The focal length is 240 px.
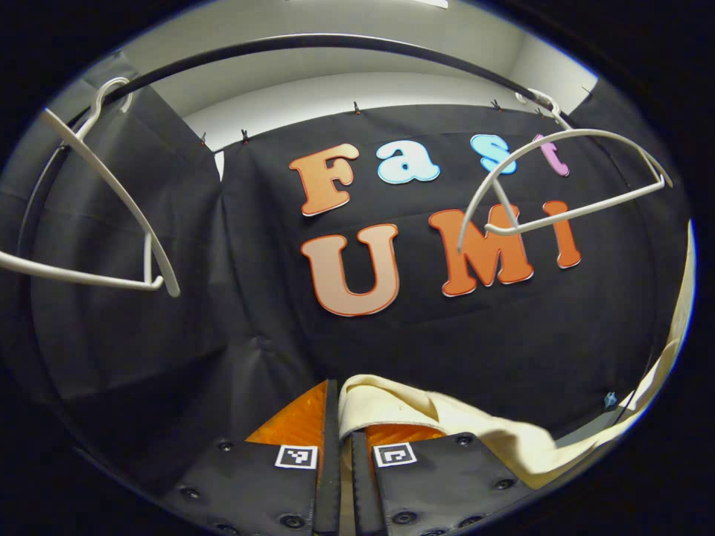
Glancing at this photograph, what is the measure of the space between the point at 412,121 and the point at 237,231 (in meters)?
0.866

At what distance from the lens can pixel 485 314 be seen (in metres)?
0.688

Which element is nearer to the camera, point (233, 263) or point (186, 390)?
point (186, 390)

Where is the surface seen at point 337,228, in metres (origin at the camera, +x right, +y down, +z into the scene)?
(-0.069, -0.152, 0.800)

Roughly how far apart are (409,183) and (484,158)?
33.2 centimetres

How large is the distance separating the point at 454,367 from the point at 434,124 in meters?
1.038

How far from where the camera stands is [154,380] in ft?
1.176

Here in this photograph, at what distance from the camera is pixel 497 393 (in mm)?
662

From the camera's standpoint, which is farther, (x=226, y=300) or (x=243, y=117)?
(x=243, y=117)

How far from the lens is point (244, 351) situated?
67.8 cm

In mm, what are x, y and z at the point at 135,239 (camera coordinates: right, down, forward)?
(-548, -85, 396)

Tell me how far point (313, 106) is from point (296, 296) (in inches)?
52.02

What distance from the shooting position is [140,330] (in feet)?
1.191

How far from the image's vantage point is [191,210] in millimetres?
661

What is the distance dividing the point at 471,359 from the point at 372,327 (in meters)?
0.371

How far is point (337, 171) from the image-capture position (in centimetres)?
81.4

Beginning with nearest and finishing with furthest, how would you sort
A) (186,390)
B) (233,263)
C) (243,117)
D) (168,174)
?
(186,390) < (168,174) < (233,263) < (243,117)

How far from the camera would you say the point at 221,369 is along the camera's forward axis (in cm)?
58.1

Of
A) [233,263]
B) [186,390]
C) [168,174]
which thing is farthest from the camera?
[233,263]

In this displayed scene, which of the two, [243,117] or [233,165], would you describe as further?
[243,117]

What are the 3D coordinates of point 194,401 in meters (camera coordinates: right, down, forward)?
(-0.445, 0.428, 0.447)

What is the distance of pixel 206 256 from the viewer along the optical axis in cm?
70.0

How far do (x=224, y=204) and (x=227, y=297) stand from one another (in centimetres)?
45.7
